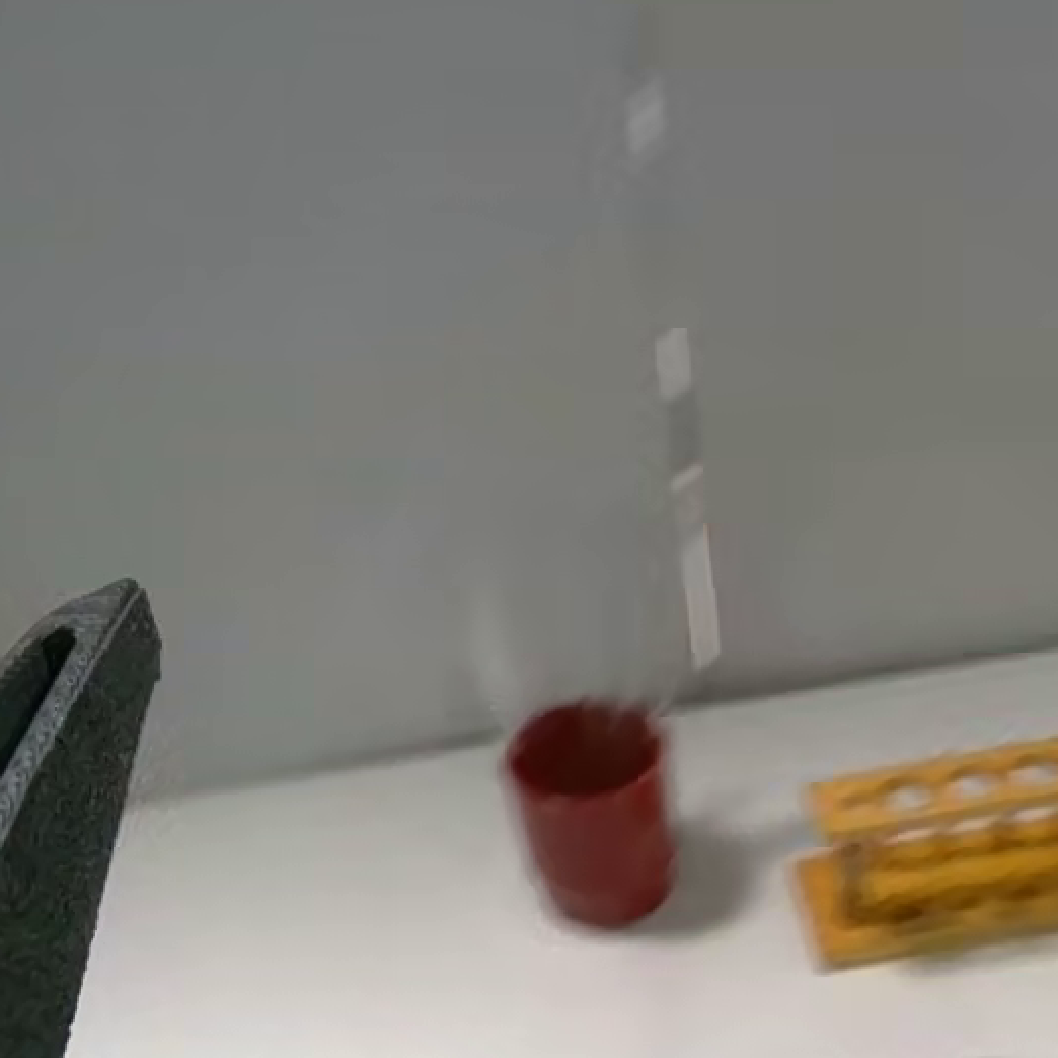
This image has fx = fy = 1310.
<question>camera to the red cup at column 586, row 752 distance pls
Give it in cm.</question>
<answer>Maybe 66.9 centimetres.</answer>
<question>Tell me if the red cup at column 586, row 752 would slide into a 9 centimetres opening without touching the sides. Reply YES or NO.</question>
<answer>YES.</answer>
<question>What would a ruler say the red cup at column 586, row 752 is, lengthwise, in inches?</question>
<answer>It's about 4.4 inches long.</answer>
